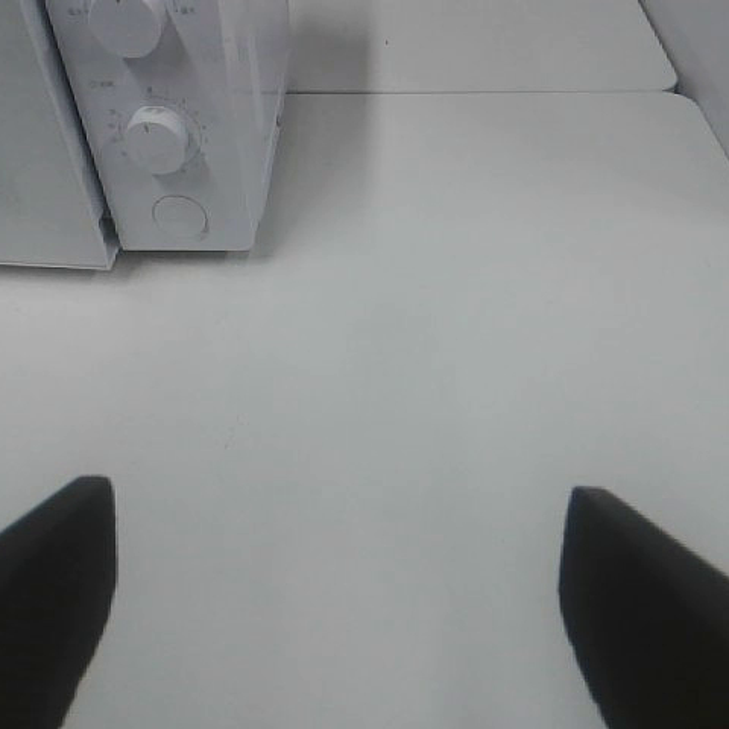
Prompt: Compute the distance along the gripper's forward axis from the finger tips to the microwave at (187, 107).
Response: The microwave at (187, 107): 36.8 cm.

Prompt: Would you need to slide right to line up with the microwave at (187, 107)? (Y/N)
Response: N

